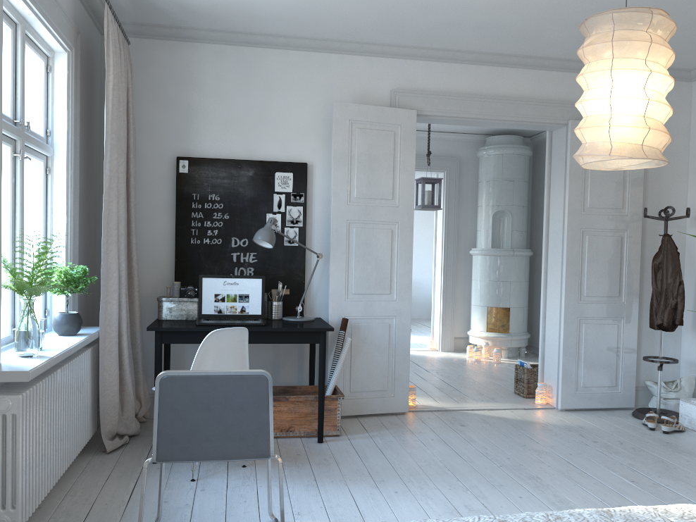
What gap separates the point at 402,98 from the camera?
482 centimetres

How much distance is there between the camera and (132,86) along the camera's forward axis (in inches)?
172

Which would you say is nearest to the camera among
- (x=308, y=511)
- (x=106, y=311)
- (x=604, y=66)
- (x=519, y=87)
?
(x=604, y=66)

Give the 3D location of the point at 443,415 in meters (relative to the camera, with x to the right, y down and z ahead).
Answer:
(0.74, 1.20, 4.82)

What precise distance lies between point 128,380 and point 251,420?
1836 mm

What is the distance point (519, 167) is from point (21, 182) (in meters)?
5.95

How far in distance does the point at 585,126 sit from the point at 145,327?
3.39 metres

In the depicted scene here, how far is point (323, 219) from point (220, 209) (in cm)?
77

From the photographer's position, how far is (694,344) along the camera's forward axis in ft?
17.0

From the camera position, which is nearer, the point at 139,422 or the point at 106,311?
the point at 106,311

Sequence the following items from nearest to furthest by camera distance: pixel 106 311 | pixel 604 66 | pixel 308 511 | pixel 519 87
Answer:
1. pixel 604 66
2. pixel 308 511
3. pixel 106 311
4. pixel 519 87

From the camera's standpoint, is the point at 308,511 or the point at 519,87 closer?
the point at 308,511

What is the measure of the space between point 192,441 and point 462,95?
356cm

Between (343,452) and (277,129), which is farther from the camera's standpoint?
(277,129)

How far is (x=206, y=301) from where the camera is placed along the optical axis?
4242mm

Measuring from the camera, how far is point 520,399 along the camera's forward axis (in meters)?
5.47

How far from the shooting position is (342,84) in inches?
188

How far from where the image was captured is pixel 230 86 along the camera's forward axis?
4.63m

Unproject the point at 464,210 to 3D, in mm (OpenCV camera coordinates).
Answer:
(1517, -659, 8154)

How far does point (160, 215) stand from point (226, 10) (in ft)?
4.88

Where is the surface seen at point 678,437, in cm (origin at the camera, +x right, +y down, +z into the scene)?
(233, 124, 440)

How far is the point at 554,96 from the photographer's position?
5.09 metres

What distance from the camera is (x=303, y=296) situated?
14.7 ft
